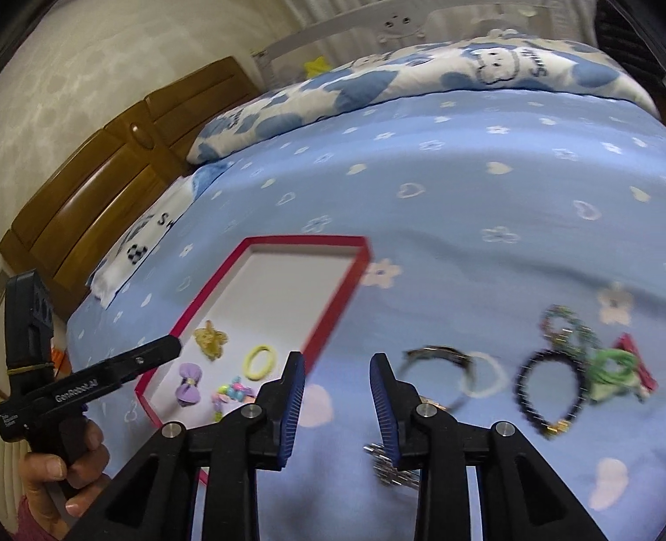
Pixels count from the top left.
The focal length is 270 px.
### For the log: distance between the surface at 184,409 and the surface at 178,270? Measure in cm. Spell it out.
thirty-seven centimetres

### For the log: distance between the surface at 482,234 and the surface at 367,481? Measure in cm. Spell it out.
twenty-six centimetres

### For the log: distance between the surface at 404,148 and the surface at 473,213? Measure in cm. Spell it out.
twenty-four centimetres

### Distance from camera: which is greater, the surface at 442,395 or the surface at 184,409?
the surface at 184,409

